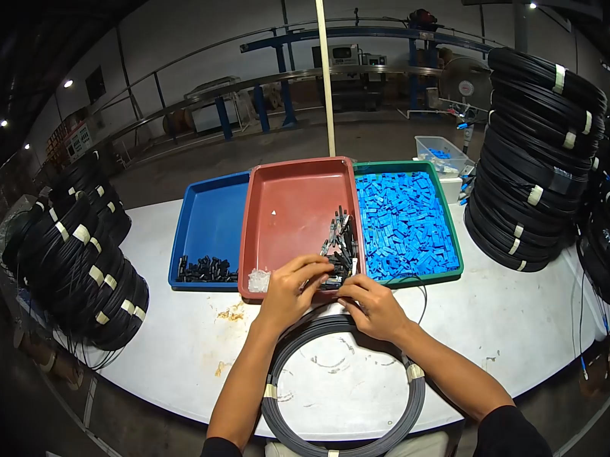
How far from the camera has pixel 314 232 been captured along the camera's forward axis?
547 millimetres

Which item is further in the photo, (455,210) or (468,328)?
(455,210)

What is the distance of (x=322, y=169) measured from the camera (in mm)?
703

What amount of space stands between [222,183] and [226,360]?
0.468m

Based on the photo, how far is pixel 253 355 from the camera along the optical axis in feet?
0.987

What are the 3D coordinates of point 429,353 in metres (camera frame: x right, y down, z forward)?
(0.181, 0.186, 0.275)

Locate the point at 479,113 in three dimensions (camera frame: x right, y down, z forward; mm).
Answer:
(579, -396, 557)

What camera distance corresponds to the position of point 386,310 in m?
0.314

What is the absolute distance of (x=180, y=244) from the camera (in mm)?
588

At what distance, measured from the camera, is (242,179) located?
627 mm

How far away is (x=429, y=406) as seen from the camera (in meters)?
0.271

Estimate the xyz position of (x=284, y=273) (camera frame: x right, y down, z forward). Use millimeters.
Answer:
(-31, 66, 341)

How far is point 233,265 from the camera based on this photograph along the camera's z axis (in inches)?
21.84

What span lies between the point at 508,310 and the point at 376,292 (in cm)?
33.3

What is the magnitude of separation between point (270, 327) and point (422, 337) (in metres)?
0.232

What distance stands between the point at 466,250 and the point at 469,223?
0.291 feet

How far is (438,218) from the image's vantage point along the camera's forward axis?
0.497 m

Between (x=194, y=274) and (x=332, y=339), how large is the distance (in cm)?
37.6

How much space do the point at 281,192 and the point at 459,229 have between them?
0.501 meters
